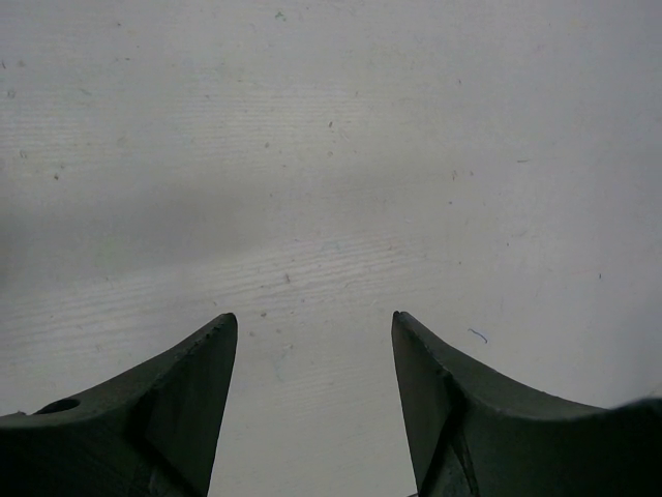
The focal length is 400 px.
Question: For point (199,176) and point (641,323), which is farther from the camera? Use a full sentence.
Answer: From the camera's viewpoint, the farther of point (199,176) and point (641,323) is point (641,323).

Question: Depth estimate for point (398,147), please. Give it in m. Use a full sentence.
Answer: The estimated depth of point (398,147) from the camera is 0.280 m.

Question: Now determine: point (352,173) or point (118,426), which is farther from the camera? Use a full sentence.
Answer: Of the pair point (352,173) and point (118,426), the one farther out is point (352,173).

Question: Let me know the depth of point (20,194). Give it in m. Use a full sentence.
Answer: Seen from the camera, point (20,194) lies at a depth of 0.217 m.

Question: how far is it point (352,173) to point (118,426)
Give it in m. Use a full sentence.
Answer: Going straight from point (352,173) to point (118,426) covers 0.228 m.

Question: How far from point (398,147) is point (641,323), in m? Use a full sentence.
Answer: In the real scene, point (641,323) and point (398,147) are separated by 0.318 m, point to point.

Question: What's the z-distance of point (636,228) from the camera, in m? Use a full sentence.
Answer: Along the camera's viewing axis, point (636,228) is 0.368 m out.

